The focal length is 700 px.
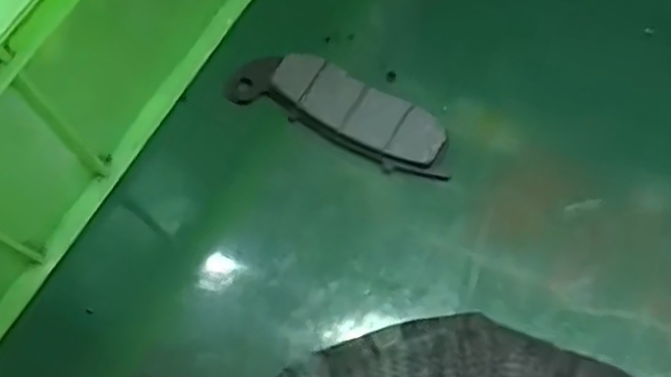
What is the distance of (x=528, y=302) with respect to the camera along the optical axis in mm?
252

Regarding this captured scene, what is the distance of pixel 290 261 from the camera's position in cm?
26.7

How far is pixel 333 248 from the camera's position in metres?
0.265

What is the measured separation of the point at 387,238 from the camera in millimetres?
263

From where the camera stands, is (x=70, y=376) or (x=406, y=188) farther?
(x=70, y=376)

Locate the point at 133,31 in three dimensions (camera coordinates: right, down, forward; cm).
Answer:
(-7.0, -5.5, 24.5)

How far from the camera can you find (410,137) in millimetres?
268

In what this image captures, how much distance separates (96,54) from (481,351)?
0.501 ft

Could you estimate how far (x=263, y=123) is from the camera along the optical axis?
1.148 ft

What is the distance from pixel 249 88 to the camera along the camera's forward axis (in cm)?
28.6

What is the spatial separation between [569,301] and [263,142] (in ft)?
0.569

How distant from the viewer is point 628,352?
0.806 ft

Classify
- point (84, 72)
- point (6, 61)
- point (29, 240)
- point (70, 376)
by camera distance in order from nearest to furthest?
point (6, 61)
point (84, 72)
point (29, 240)
point (70, 376)

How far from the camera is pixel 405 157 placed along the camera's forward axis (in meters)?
0.267

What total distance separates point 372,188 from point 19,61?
0.440 ft

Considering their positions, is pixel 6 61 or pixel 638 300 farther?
pixel 638 300

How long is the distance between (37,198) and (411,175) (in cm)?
13.5

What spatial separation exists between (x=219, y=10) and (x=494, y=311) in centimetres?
16.4

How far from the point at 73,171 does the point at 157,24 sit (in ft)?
0.203

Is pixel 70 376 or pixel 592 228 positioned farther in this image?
pixel 70 376

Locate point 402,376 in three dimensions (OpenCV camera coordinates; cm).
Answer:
(1.6, 4.6, 17.0)

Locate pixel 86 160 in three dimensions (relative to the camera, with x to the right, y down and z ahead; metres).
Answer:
(-0.092, -0.011, 0.259)

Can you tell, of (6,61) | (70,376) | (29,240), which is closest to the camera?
(6,61)
